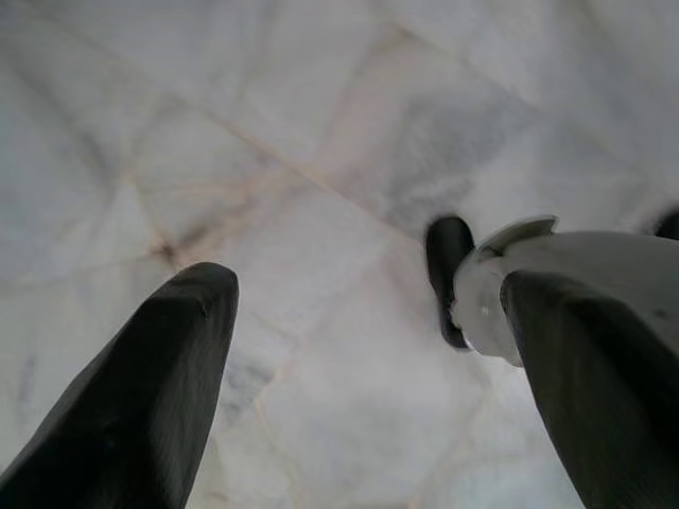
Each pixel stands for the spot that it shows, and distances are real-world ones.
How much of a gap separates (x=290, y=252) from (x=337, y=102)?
0.744 ft

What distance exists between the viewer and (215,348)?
8.1 centimetres

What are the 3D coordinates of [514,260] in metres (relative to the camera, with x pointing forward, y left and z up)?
(0.320, -0.127, -0.004)

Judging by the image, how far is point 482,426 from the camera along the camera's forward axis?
2.044 ft

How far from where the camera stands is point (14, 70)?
816mm

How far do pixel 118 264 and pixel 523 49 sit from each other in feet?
2.22

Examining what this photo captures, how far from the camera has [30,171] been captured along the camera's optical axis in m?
0.75

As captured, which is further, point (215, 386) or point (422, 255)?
point (422, 255)

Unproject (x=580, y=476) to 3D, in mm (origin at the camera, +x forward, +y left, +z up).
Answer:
(75, -42, -39)

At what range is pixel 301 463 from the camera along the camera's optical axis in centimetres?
65.9

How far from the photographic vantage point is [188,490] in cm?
7.6

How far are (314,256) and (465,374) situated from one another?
278mm

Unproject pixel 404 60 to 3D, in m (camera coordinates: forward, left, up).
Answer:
(0.596, -0.085, 0.271)

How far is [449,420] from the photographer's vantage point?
62.8cm

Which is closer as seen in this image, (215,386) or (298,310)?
(215,386)

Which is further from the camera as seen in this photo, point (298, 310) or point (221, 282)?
point (298, 310)

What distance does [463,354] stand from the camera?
2.032ft

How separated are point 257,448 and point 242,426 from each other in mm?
40

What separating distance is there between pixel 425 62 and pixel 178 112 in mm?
370

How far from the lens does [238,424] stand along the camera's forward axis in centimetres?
66.3

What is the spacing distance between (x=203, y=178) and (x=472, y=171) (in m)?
0.39
